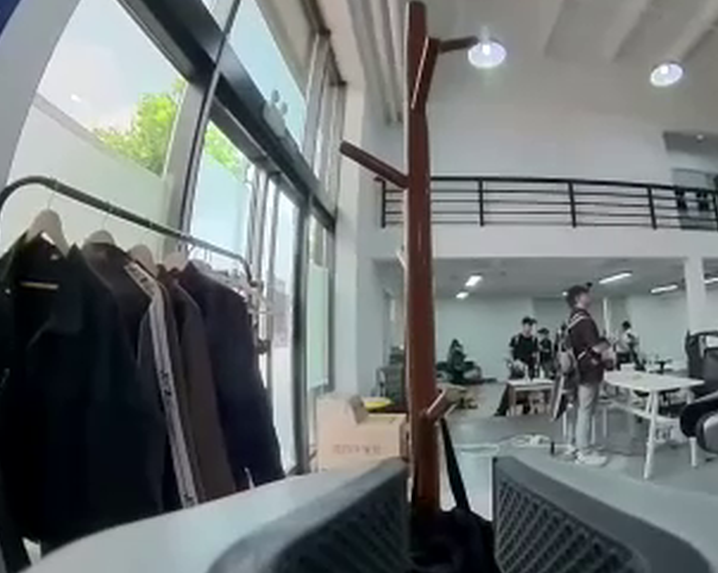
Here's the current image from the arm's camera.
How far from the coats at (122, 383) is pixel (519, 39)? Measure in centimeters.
Around 613.5 centimeters, point to point.

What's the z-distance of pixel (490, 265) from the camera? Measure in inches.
Depth: 196.6 inches.

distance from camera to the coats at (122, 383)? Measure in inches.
Looks like 24.5 inches.

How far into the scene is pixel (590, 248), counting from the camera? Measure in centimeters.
About 452.1 centimeters from the camera.

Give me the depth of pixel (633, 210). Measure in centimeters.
440.9 centimeters or so.

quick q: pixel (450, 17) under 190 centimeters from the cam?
No.

